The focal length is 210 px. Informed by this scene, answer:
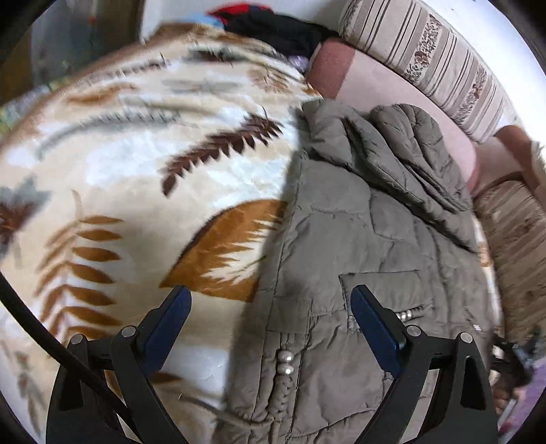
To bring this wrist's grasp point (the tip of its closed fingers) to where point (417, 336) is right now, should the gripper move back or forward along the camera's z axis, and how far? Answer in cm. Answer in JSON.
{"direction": "back", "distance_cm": 7.0}

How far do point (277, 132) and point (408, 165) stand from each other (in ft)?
0.688

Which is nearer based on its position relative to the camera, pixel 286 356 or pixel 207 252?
pixel 286 356

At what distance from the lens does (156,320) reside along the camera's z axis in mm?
73

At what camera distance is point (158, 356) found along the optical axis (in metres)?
0.065

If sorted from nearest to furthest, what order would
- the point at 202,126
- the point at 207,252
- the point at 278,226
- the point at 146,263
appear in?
the point at 146,263
the point at 207,252
the point at 278,226
the point at 202,126

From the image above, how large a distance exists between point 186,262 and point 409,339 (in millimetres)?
156

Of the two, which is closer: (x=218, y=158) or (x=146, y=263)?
(x=146, y=263)

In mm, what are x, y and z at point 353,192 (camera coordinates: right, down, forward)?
(99, -43, 238)

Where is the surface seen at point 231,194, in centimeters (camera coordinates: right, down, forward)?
(-4.1, -3.5, 21.0)

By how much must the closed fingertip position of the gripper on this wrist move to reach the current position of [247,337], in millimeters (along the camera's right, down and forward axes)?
(-17, 40, 0)

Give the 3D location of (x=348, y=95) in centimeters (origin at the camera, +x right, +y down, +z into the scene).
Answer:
(22.8, -39.3, 50.1)

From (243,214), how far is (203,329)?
0.370 feet

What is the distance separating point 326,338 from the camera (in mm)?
139

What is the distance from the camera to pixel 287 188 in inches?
9.69

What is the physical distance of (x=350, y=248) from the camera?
19.2cm

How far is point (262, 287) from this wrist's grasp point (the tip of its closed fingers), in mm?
27

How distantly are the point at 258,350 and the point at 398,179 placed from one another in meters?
0.258

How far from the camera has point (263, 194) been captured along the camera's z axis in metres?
0.228

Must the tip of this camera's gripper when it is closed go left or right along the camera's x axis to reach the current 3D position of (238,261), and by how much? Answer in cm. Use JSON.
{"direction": "left", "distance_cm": 2.8}

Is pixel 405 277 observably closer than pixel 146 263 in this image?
No

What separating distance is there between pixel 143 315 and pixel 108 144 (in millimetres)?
208

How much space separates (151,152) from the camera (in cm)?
20.0

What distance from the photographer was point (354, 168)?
0.252 meters

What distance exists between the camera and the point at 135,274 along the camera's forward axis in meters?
0.135

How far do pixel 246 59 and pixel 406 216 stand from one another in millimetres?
513

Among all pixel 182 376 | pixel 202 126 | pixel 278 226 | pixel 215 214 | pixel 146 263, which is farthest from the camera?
pixel 202 126
